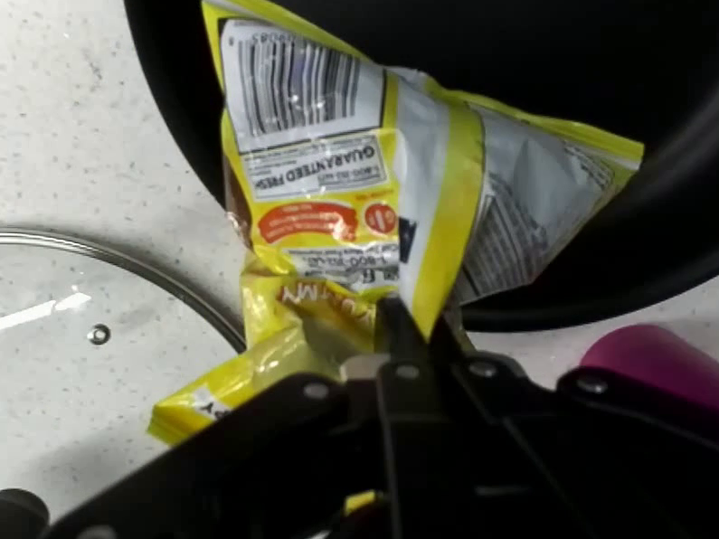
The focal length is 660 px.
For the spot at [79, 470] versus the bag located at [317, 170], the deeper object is the spot at [79, 470].
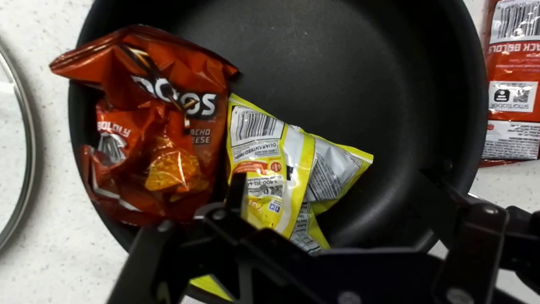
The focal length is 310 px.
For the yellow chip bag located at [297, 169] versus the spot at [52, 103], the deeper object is the spot at [52, 103].
